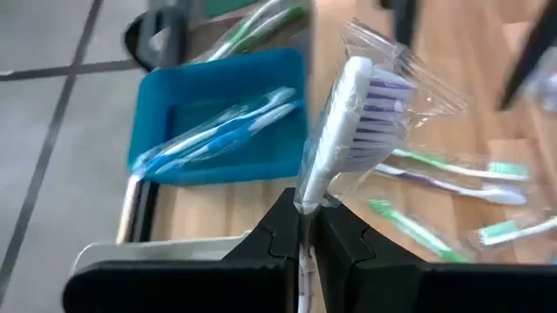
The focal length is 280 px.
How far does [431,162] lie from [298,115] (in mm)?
154

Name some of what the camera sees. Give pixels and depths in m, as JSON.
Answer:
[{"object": "purple-bristled toothbrush", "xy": [361, 96], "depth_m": 0.074}]

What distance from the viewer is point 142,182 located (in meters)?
0.33

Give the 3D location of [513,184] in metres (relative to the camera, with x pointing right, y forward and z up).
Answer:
(0.226, 0.270, -0.025)

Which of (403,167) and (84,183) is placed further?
(84,183)

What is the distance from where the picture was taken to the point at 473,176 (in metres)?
0.28

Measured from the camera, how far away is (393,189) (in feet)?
0.96

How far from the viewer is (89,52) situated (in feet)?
5.61

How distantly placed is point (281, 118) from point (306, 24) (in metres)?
0.15

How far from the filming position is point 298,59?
0.30 m

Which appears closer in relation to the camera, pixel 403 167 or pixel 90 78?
pixel 403 167

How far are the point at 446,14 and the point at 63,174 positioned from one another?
5.610 ft

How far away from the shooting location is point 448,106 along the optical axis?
0.31m

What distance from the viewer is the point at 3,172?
1507mm

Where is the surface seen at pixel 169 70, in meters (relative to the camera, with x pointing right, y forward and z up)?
(-0.127, 0.320, 0.101)

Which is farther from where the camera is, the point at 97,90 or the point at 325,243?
the point at 97,90

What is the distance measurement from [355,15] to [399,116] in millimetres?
356

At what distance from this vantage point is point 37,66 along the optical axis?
5.773ft
